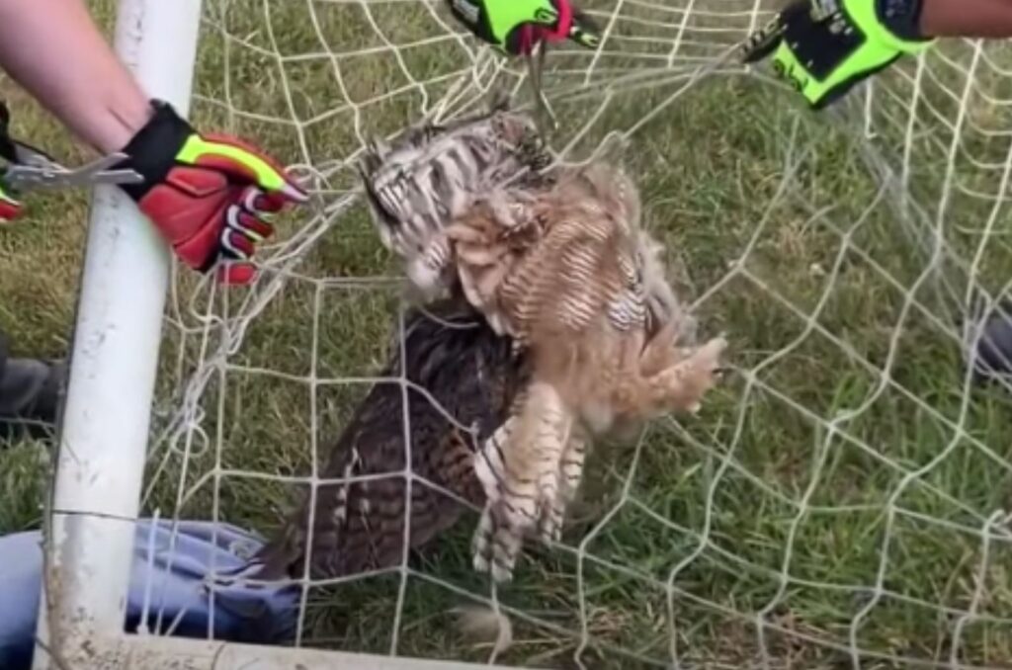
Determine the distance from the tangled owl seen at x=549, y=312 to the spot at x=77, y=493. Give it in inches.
~19.5 inches.
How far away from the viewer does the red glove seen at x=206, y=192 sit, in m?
~2.890 metres.
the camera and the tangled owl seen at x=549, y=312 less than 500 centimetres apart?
Yes.
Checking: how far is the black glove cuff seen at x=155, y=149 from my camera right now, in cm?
~287.0 centimetres.
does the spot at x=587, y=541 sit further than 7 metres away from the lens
No.
